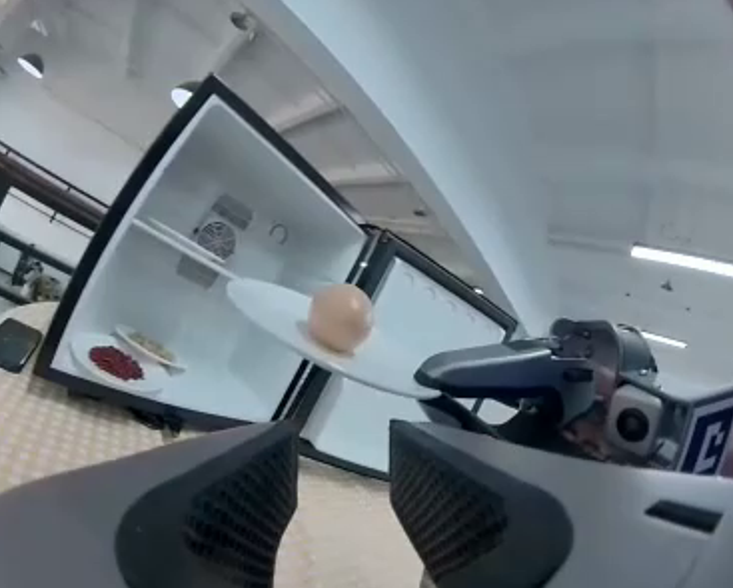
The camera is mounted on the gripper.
What depth does the camera see the spot at pixel [540, 315] at?
[A] 4551 mm
[B] 2584 mm
[A] 4551 mm
I'd like the distance from the camera to the spot at pixel [186, 435].
[A] 426 mm
[B] 832 mm
[A] 426 mm
I want to know how far the spot at pixel [428, 47] is from the camera.
[A] 1051 mm
[B] 2598 mm
[C] 1653 mm
[D] 4085 mm
[C] 1653 mm
Which one is farther, camera-wise: the spot at pixel [218, 135] or the spot at pixel [284, 241]?
[A] the spot at pixel [218, 135]
[B] the spot at pixel [284, 241]
[B] the spot at pixel [284, 241]
Could you check if the spot at pixel [444, 121] is closer to the camera than 3000 mm?
[A] No
[B] Yes
[B] Yes
does the spot at pixel [242, 175] sit further than 700 mm away from the lens
[A] No
[B] Yes
[A] No
